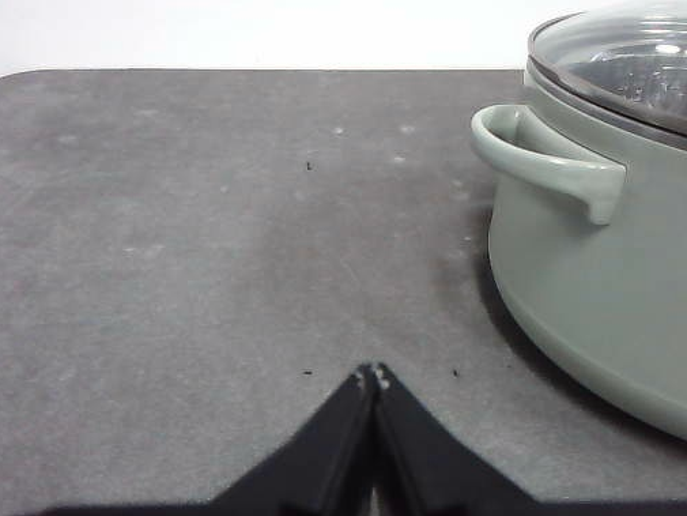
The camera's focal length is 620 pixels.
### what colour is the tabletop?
mottled grey

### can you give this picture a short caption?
lidded pot at the edge of a table

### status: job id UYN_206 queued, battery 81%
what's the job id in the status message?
the job id is UYN_206.

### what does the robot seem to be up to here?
it's hard to say, since the gripper isn't holding anything and may just be getting ready to work near the pot.

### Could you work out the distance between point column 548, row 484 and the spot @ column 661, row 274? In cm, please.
roughly 9.6 cm

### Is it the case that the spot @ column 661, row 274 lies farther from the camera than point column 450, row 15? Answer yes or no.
no

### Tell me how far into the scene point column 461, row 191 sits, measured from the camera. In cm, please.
Estimated at 47.2 cm.

